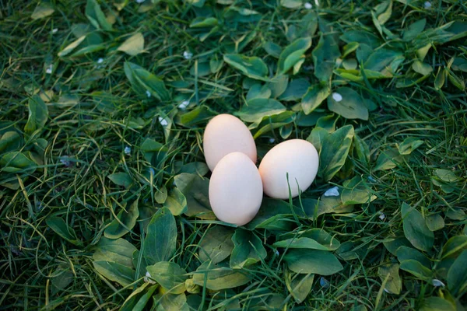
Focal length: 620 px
Query: Which is closer to where the photo was taken from, point <237, 24> or the broad green leaf at <312, 261>?
Result: The broad green leaf at <312, 261>.
Query: Measure how far point <237, 24> and the broad green leaf at <312, 261> are from each other. In cm, please.
Result: Roughly 27.3 cm.
Query: What is the direct line distance between the egg at <236, 189> and point <202, 77>? In cm, please.
Result: Roughly 16.8 cm.
Query: Guess how far the egg at <236, 189> is from the lens. In cm, please.
Result: Roughly 48.7 cm.
Query: Estimate the distance between the camera and the green leaf at <219, 276>. In cm, please.
Result: Roughly 48.8 cm.
Query: Estimate depth: point <61, 217>. In cm, please.
Result: Roughly 52.8 cm.
Query: How far is point <380, 139> from me, looking through this camera? In cm, please.
Result: Roughly 55.8 cm.
Query: Point <202, 77> is how far from the camera? In cm, please.
Result: Roughly 61.4 cm.
